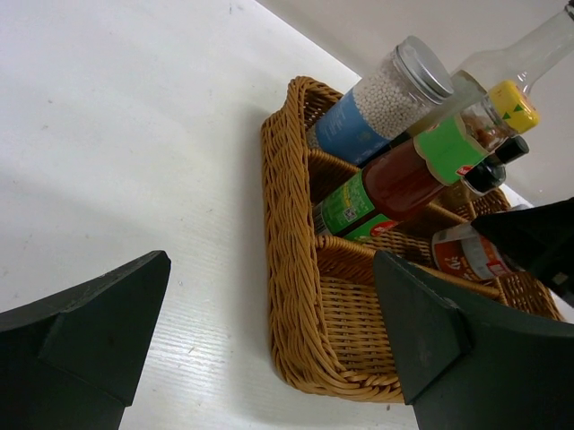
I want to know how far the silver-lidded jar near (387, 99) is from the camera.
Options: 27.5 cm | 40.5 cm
27.5 cm
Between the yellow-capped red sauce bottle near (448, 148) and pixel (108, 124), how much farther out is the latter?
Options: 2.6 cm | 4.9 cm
4.9 cm
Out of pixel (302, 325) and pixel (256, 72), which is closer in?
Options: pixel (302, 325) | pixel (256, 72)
pixel (302, 325)
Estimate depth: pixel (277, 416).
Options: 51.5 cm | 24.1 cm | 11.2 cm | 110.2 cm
24.1 cm
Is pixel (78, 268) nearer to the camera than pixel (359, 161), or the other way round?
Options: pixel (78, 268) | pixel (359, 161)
pixel (78, 268)
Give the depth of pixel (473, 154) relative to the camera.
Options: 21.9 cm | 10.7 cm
21.9 cm
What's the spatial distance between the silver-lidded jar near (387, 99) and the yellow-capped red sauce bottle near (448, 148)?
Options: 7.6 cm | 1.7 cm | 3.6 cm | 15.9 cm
7.6 cm
